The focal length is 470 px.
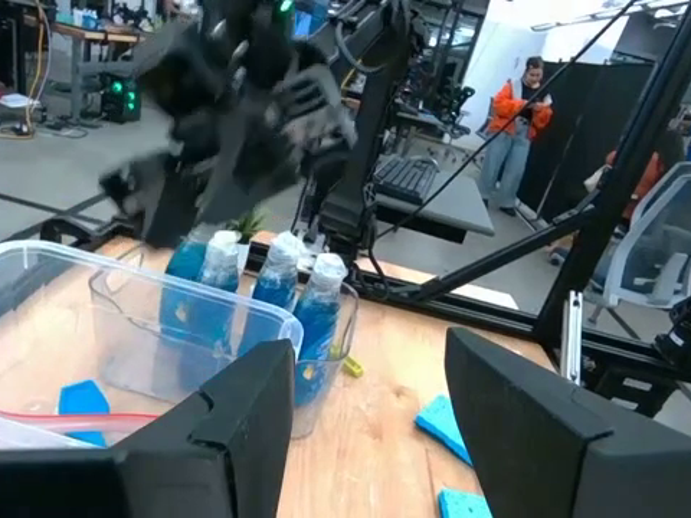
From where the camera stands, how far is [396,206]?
1105mm

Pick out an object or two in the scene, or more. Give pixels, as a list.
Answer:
- person (520, 123)

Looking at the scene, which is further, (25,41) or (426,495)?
(25,41)

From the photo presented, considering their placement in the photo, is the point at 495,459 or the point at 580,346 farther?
the point at 580,346

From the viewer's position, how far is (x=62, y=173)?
11.035 ft

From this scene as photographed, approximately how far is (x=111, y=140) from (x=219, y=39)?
4856 mm

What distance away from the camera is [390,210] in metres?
1.108

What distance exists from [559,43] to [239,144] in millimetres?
5596

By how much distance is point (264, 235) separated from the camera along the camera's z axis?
2.935ft

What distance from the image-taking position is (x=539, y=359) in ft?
2.418

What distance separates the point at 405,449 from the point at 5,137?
454.9 centimetres

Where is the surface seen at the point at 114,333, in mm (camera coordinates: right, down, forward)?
(-216, 69, 422)

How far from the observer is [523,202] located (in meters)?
5.296

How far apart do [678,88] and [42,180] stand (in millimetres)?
3624

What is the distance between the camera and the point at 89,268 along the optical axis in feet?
1.276

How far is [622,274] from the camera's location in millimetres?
2374

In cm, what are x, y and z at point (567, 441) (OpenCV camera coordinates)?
(2.9, 2.4, 6.1)

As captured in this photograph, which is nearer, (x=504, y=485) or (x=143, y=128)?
(x=504, y=485)
